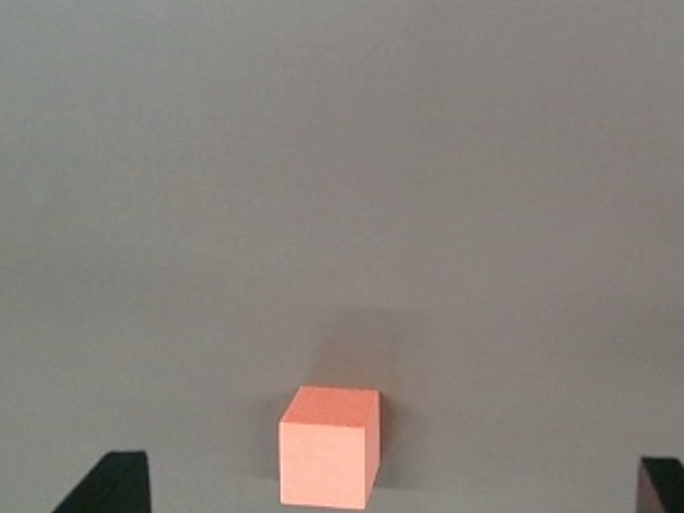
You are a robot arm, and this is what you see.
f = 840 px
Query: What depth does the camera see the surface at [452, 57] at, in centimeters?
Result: Approximately 55.7 centimeters.
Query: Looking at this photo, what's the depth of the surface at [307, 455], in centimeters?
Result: About 60.6 centimeters from the camera.
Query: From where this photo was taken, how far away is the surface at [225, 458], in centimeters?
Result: Around 68.8 centimeters.
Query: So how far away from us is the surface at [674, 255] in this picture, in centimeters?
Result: It's roughly 56.7 centimeters from the lens.
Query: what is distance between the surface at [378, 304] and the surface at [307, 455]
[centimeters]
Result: Estimated: 11.6 centimeters.
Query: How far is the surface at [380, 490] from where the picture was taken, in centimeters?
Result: It's roughly 67.0 centimeters from the lens.
